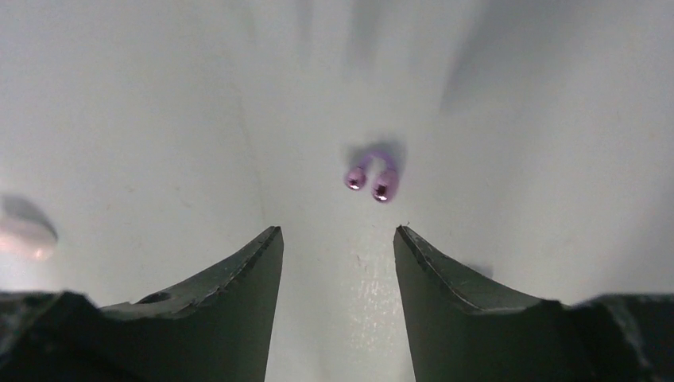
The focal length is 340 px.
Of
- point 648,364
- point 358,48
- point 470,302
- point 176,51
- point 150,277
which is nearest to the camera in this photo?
point 648,364

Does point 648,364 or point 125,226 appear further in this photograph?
point 125,226

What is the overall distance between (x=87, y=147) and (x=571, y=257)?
0.34 metres

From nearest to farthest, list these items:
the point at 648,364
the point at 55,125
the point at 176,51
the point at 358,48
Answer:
the point at 648,364 → the point at 358,48 → the point at 176,51 → the point at 55,125

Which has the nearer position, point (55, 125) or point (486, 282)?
point (486, 282)

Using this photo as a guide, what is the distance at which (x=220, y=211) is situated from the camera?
0.25m

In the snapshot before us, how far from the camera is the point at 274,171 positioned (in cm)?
22.0

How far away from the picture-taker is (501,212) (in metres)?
0.18

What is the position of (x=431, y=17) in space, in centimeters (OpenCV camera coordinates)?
(4.1, -7.9, 15.3)

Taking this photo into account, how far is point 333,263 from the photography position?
239mm

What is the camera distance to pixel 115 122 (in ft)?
0.81

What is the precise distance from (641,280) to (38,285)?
1.859ft

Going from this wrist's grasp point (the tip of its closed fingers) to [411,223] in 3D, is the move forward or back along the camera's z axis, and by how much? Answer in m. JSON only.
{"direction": "forward", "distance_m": 0.055}

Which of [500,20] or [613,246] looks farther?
[613,246]

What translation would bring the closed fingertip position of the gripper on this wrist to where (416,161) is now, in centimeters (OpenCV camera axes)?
(4.2, -3.4, 3.7)

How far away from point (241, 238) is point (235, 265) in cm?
16.6

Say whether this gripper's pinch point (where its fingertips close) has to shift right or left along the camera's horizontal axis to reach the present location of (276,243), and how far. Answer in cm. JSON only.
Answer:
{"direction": "left", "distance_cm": 2.3}

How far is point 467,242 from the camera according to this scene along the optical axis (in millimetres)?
197

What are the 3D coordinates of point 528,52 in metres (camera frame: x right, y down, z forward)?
(0.082, -0.061, 0.147)

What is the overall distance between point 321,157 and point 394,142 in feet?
0.15

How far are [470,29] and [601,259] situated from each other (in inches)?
5.32

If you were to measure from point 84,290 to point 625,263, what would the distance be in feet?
1.58

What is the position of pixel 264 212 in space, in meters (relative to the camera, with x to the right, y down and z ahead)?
(-0.053, 0.014, 0.239)

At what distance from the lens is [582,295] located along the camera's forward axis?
0.19m

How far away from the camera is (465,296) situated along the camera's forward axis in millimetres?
73

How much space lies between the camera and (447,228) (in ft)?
0.65

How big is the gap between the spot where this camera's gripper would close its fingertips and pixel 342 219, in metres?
0.07
